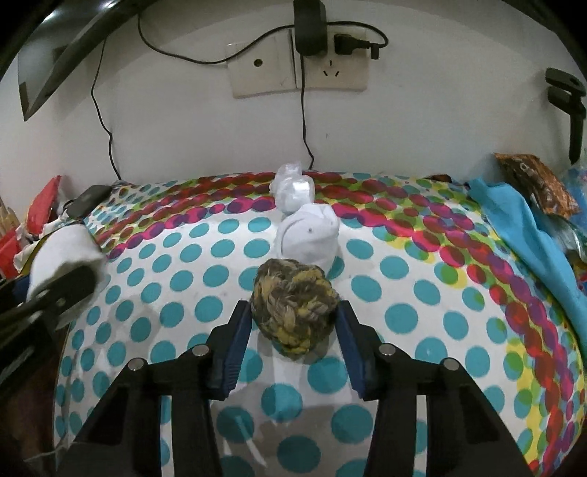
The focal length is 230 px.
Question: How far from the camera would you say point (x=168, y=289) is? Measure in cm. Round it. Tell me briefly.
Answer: 18 cm, roughly.

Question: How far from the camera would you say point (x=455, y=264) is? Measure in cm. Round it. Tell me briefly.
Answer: 16 cm, roughly.

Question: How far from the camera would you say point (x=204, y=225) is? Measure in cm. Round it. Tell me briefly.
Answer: 24 cm, roughly.

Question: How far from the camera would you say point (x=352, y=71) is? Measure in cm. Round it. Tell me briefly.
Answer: 19 cm, roughly.

